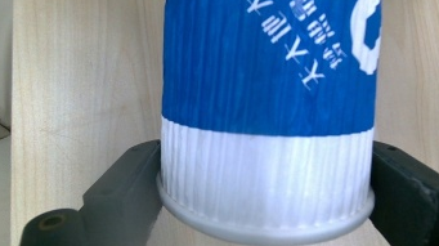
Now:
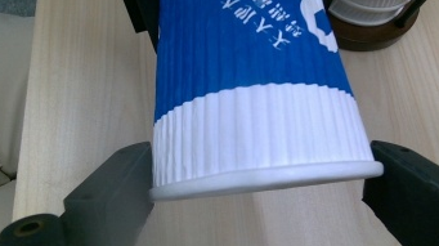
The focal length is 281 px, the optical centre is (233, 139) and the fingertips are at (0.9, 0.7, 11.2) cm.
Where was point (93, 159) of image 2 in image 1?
[91, 105]
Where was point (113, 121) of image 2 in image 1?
[111, 64]
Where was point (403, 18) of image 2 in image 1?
out of view
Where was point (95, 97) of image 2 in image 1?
[89, 37]
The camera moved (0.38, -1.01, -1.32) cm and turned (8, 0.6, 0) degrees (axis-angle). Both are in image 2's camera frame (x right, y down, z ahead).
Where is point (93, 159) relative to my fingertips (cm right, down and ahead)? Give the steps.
Match in image 1: (91, 105)
Lens distortion: small
Corrected for the turn = (91, 105) rotated by (-8, -0.6, 0) degrees = (88, 144)
Shift in y = 144 - 159 = -15 px
Pixels from centre = 144 - 139 = 5 px
Depth = (focal length · move down - pixels from centre · move ahead) / shift = (281 · (-1.01) - 5 · (-1.32)) / (-15) = (-283.81 - (-6.6)) / (-15) = -277.21 / (-15) = 18.5 cm
Right of the camera = (x - centre x) · depth / focal length = (93 - 233) · 18.5 / 281 = -9.2 cm
Down from the camera = (y - centre y) · depth / focal length = (159 - 139) · 18.5 / 281 = 1.3 cm
From the fingertips = (right, down, depth) - fingertips = (-9.2, 1.3, 18.5) - (0.9, 0.7, 11.2) = (-10.1, 0.6, 7.3) cm
Would closing now pinch that exact spot? no
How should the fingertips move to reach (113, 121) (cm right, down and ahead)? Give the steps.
Match in image 1: (111, 64)
Lens distortion: small
Corrected for the turn = (111, 64) rotated by (-8, -0.6, 0) degrees = (111, 105)
Shift in y = 105 - 121 = -16 px
Pixels from centre = 105 - 139 = -34 px
Depth = (focal length · move down - pixels from centre · move ahead) / shift = (281 · (-1.01) - (-34) · (-1.32)) / (-16) = (-283.81 - 44.88) / (-16) = -328.69 / (-16) = 20.5 cm
Right of the camera = (x - centre x) · depth / focal length = (113 - 233) · 20.5 / 281 = -8.8 cm
Down from the camera = (y - centre y) · depth / focal length = (121 - 139) · 20.5 / 281 = -1.3 cm
From the fingertips = (right, down, depth) - fingertips = (-8.8, -1.3, 20.5) - (0.9, 0.7, 11.2) = (-9.7, -2.0, 9.3) cm
Would closing now pinch that exact spot? no
